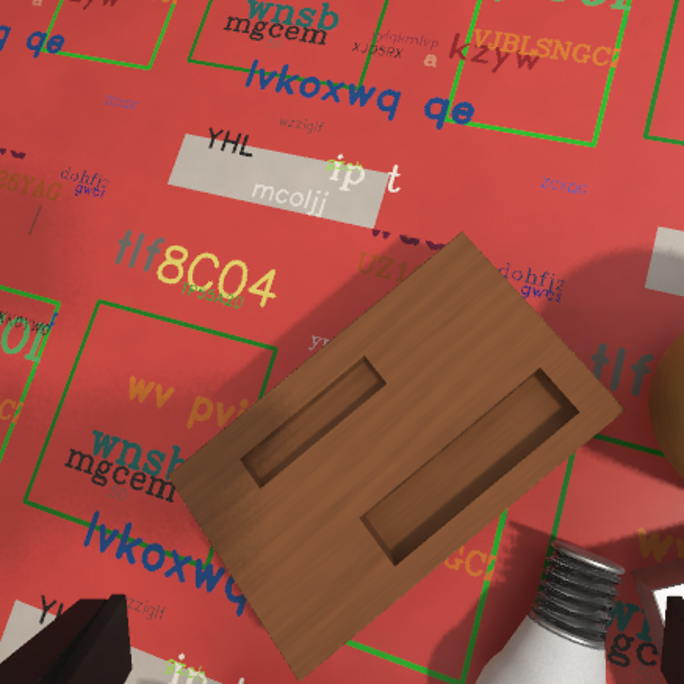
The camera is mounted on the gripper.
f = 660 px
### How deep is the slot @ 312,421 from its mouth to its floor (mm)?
7

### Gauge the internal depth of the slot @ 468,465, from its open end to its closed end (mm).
9

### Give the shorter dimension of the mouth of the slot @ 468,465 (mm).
19

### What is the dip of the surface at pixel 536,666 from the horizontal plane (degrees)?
32

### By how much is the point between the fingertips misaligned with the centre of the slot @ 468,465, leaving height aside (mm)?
19

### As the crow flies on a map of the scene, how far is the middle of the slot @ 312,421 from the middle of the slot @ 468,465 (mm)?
55

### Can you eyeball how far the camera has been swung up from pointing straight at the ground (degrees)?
18

